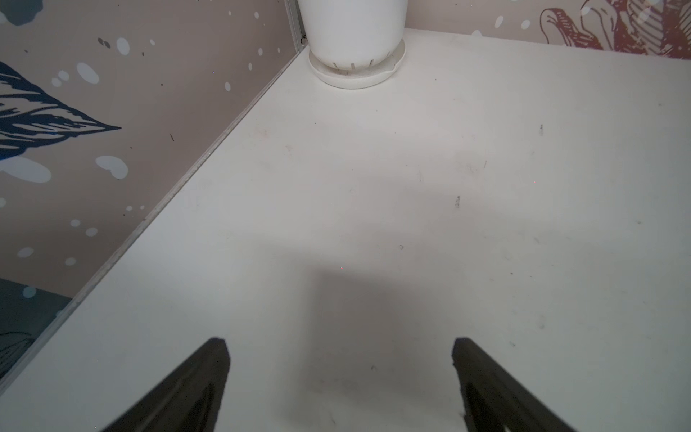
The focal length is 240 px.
Operator: Can you tell if the spot at <451, 176> is more than 0.3m away from the camera?
Robot: No
Operator: Can you tell if the spot at <330, 252> is more than 0.39m away from the camera?
Robot: No
Operator: Can you tell if the saucer at <351, 81> is more than 0.2m away from the camera?
Robot: Yes
Operator: Can you tell if the spot at <164, 35> is more than 0.53m away from the camera?
Robot: No
